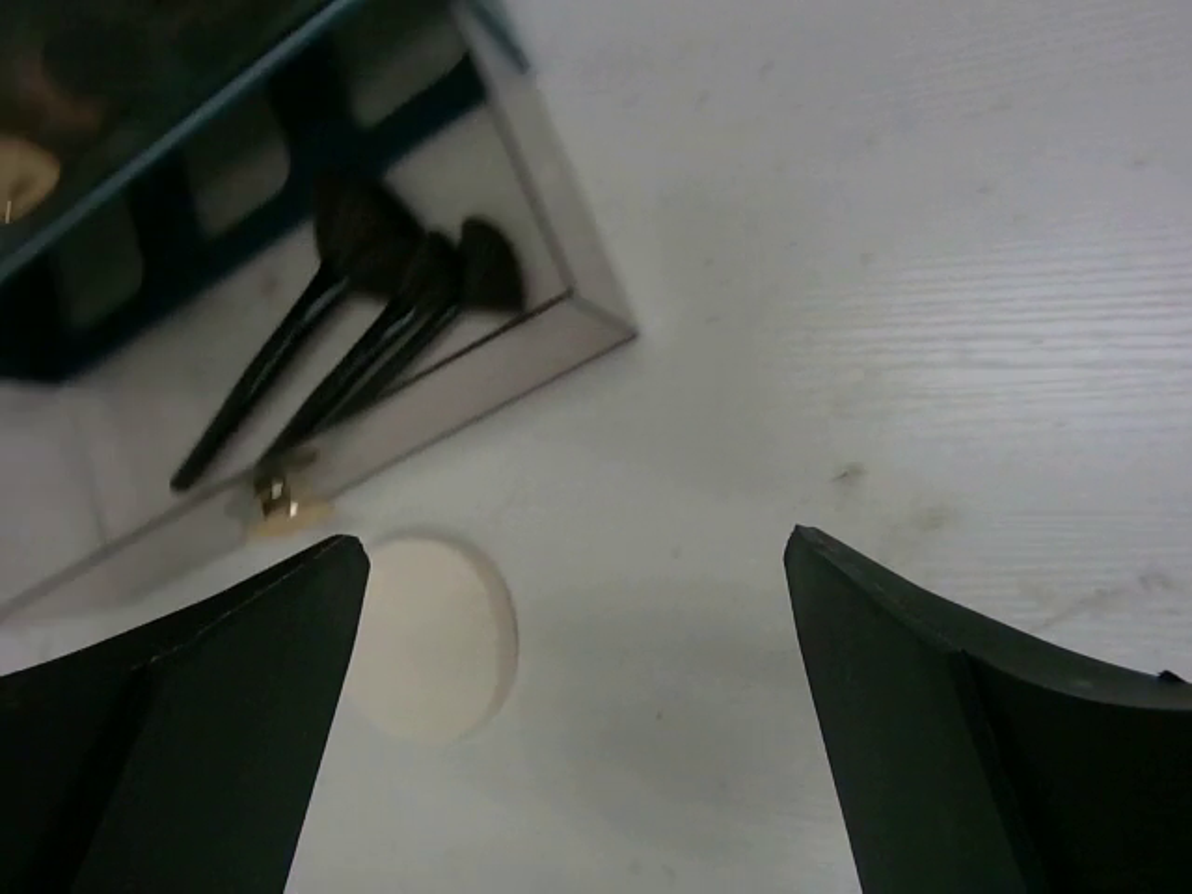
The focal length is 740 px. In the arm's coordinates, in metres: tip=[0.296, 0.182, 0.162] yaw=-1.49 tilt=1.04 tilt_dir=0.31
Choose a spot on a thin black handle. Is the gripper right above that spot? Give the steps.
Thin black handle: at (311, 308)
Where the gripper would land: (721, 542)
Error right in the picture ≈ -0.187 m
Error up in the picture ≈ 0.111 m
Picture right, in the arm's axes = (cos(yaw), sin(yaw)) = (cos(-1.49), sin(-1.49)) = (0.081, -0.997)
Picture up, in the arm's axes = (-sin(yaw), cos(yaw)) = (0.997, 0.081)
Move = error right * picture right + error up * picture up = -0.187 * (0.081, -0.997) + 0.111 * (0.997, 0.081) = (0.096, 0.195) m
Target = tip + move = (0.296, 0.182) + (0.096, 0.195) = (0.392, 0.377) m
Length of the move = sqrt(0.096^2 + 0.195^2) = 0.217 m
Lined up (within 0.02 m)? 0.217 >= 0.02, so no
